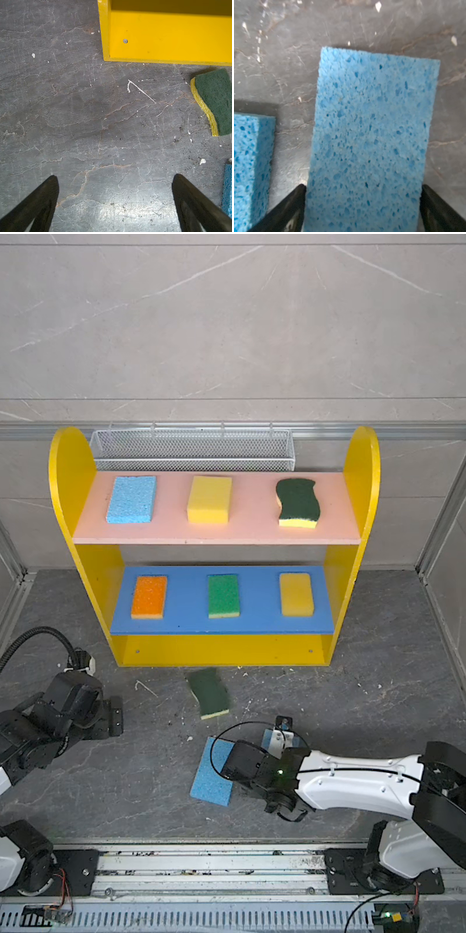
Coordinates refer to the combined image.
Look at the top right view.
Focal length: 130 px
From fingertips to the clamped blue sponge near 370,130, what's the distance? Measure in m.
0.045 meters.
